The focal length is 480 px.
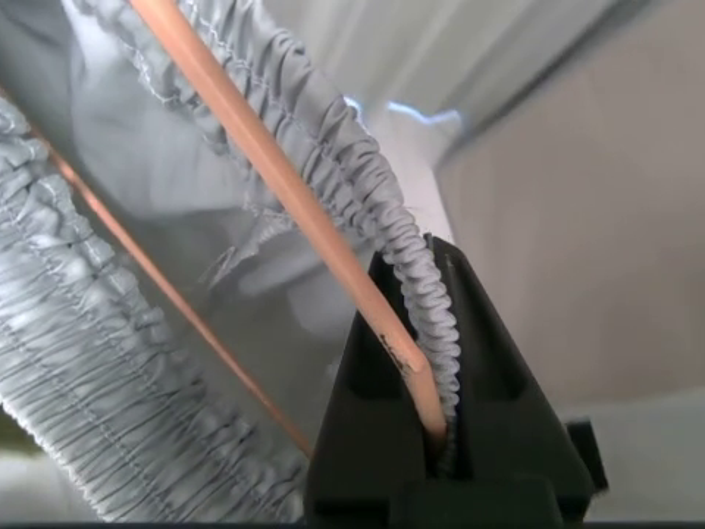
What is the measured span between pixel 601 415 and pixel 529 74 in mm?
976

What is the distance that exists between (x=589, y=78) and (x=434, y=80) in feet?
1.492

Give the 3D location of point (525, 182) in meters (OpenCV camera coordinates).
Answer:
(0.470, -0.223, 1.266)

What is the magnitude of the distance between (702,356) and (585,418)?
333 mm

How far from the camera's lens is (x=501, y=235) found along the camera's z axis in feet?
4.425

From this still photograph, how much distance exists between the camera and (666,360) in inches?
37.63

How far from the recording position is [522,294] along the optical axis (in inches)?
50.91

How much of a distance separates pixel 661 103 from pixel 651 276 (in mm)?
362

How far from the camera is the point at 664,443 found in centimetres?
97.9

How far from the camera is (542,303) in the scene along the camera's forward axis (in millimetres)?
1234

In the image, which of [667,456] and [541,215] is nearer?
[667,456]

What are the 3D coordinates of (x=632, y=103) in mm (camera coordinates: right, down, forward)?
(610, -351, 992)

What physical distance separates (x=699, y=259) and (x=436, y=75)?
2.790 ft

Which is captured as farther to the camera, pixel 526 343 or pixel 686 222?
pixel 526 343

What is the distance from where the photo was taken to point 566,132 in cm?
114.5

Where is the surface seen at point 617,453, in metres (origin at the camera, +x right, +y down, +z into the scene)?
(0.623, 0.445, 1.070)

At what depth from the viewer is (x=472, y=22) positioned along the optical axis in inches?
45.88

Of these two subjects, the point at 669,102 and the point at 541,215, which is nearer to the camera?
the point at 669,102

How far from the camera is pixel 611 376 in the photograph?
1067 mm

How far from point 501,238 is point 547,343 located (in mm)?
320

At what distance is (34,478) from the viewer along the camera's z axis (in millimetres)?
913
